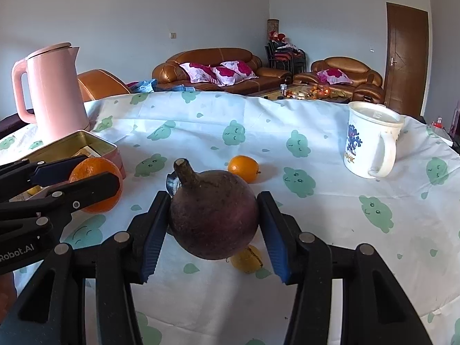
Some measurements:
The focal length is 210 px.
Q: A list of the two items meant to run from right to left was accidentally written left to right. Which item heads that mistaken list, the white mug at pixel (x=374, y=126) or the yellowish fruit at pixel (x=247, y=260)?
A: the yellowish fruit
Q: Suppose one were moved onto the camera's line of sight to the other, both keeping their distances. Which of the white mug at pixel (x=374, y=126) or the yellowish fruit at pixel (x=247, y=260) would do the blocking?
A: the yellowish fruit
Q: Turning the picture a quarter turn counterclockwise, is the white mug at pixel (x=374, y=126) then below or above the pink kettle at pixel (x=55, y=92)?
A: above
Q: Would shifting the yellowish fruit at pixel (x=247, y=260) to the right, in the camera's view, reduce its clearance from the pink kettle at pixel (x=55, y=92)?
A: no
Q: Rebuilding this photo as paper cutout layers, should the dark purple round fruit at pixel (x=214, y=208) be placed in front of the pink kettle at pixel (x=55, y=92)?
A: yes
